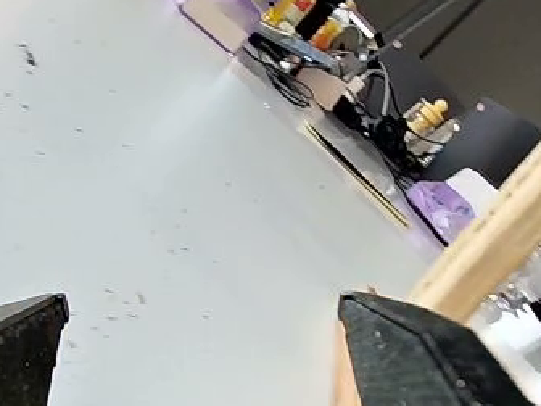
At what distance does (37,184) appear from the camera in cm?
17.7

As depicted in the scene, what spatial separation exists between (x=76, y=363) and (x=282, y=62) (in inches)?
35.28

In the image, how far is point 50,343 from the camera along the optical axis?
0.09 m

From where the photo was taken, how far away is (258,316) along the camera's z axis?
230 mm

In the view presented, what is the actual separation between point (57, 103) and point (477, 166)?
0.98 m

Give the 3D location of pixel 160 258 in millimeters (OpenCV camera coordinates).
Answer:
(-47, 23, 203)

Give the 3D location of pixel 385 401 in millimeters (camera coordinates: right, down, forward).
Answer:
(19, 33, 80)

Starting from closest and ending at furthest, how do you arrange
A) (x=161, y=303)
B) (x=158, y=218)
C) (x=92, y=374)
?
1. (x=92, y=374)
2. (x=161, y=303)
3. (x=158, y=218)

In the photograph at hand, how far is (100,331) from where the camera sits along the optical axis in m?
0.15

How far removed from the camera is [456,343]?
2.78 inches

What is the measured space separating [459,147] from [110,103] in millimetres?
1031

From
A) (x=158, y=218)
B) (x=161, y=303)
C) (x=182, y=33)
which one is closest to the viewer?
(x=161, y=303)

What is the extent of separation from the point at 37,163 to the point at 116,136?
71 mm

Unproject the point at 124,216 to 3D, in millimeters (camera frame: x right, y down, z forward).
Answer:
(-63, 5, 205)

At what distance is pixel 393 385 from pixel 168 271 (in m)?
0.14

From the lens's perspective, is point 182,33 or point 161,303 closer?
point 161,303

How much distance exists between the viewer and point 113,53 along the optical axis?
34.1 cm

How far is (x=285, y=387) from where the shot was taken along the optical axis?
20.5 cm

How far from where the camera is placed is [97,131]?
0.24 metres

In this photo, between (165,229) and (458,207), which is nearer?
(165,229)

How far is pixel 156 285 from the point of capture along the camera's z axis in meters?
0.19

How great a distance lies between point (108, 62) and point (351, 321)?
28.1 cm

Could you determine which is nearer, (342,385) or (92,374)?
(92,374)
